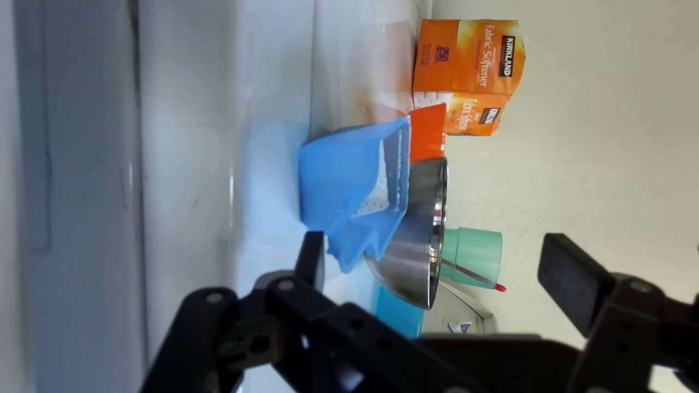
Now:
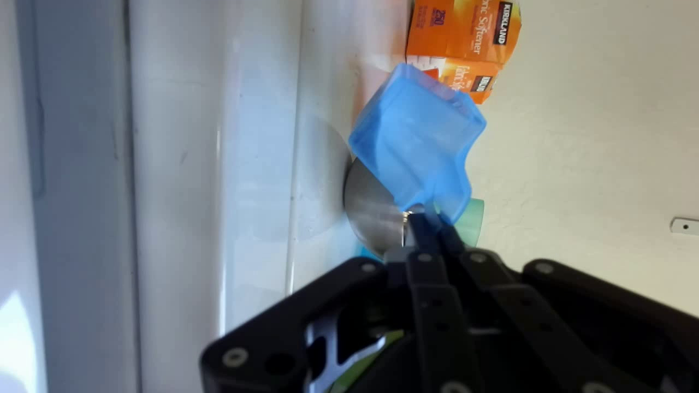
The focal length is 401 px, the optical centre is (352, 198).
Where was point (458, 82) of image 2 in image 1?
[466, 115]
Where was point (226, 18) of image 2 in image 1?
[237, 59]
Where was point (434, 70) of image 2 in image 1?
[442, 104]
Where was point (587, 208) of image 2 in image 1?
[608, 235]
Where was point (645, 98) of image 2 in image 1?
[656, 121]
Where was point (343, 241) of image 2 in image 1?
[361, 280]
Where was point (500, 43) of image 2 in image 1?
[506, 75]
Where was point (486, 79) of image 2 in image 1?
[494, 111]
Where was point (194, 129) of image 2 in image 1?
[206, 173]
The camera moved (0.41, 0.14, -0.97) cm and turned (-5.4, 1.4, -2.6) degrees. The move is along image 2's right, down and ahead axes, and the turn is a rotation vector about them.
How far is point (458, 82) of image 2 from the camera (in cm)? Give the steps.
Match in image 1: (466, 115)
Lens distortion: small
With the camera's turn undone = (466, 115) rotated by (5.4, -1.4, 2.6) degrees = (463, 81)
Disparity in x = 463 - 458 = 5 px, too small to triangulate
Depth by eye: about 58.5 cm
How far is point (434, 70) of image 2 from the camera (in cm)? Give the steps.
Match in image 1: (442, 104)
Lens distortion: small
With the camera's turn undone = (442, 104) rotated by (5.4, -1.4, 2.6) degrees = (439, 68)
Disparity in x = 439 - 434 = 5 px, too small to triangulate
Depth by eye: about 47.5 cm
